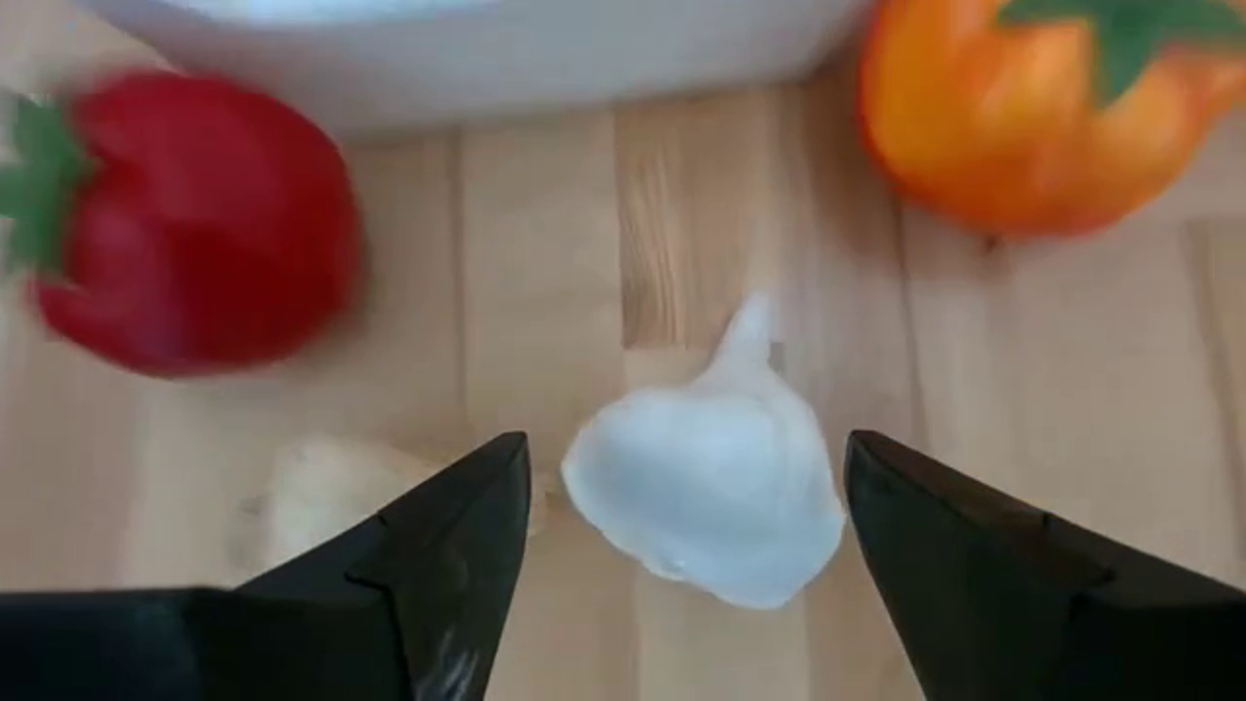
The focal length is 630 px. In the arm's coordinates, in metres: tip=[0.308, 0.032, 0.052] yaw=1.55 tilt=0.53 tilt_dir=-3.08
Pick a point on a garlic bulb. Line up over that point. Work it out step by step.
Garlic bulb: pixel (697, 479)
Spot straight below the gripper: (687, 460)
Offset right in the picture ≈ 0.002 m
Offset up in the picture ≈ -0.004 m
Picture right, in the arm's axes = (cos(yaw), sin(yaw)) = (cos(1.55), sin(1.55)) = (0.021, 1.000)
Picture up, in the arm's axes = (-sin(yaw), cos(yaw)) = (-1.000, 0.021)
Move = offset right × picture right + offset up × picture up = 0.002 × (0.021, 1.000) + (-0.004) × (-1.000, 0.021) = (0.004, 0.002) m
Target = tip + move = (0.308, 0.032) + (0.004, 0.002) = (0.312, 0.034) m
Distance to move = √(0.004² + 0.002²) = 0.004 m
Lined up already (within 0.02 m)? 0.004 < 0.02, so yes
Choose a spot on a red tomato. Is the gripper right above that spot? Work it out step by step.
Red tomato: pixel (201, 240)
Spot straight below the gripper: (687, 460)
Offset right in the picture ≈ -0.092 m
Offset up in the picture ≈ 0.040 m
Picture right, in the arm's axes = (cos(yaw), sin(yaw)) = (cos(1.55), sin(1.55)) = (0.021, 1.000)
Picture up, in the arm's axes = (-sin(yaw), cos(yaw)) = (-1.000, 0.021)
Move = offset right × picture right + offset up × picture up = -0.092 × (0.021, 1.000) + 0.040 × (-1.000, 0.021) = (-0.042, -0.091) m
Target = tip + move = (0.308, 0.032) + (-0.042, -0.091) = (0.266, -0.059) m
Distance to move = √((-0.042)² + (-0.091)²) = 0.100 m
Lined up (within 0.02 m)? 0.100 ≥ 0.02, so no
